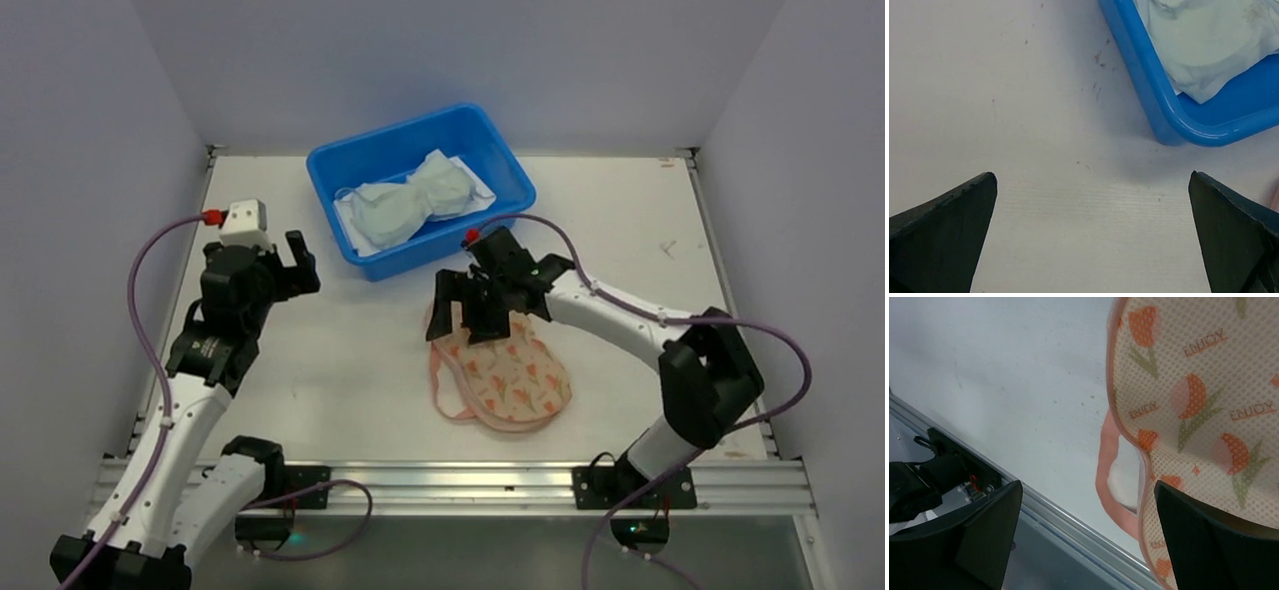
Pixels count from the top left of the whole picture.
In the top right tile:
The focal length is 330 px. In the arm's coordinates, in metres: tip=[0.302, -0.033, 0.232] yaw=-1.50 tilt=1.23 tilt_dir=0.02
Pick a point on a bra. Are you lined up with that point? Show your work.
Bra: pixel (1219, 28)
Where the gripper would land if it went straight down: (1078, 222)
Error right in the image ≈ 0.165 m
Error up in the image ≈ 0.227 m
Image right, in the arm's axes = (cos(yaw), sin(yaw)) = (cos(-1.50), sin(-1.50)) = (0.071, -0.997)
Image up, in the arm's axes = (-sin(yaw), cos(yaw)) = (0.997, 0.071)
Move = error right × image right + error up × image up = 0.165 × (0.071, -0.997) + 0.227 × (0.997, 0.071) = (0.238, -0.148) m
Goal = tip + move = (0.302, -0.033) + (0.238, -0.148) = (0.540, -0.181) m
Distance to move = √(0.238² + (-0.148)²) = 0.280 m
Lined up (within 0.02 m)? 0.280 ≥ 0.02, so no
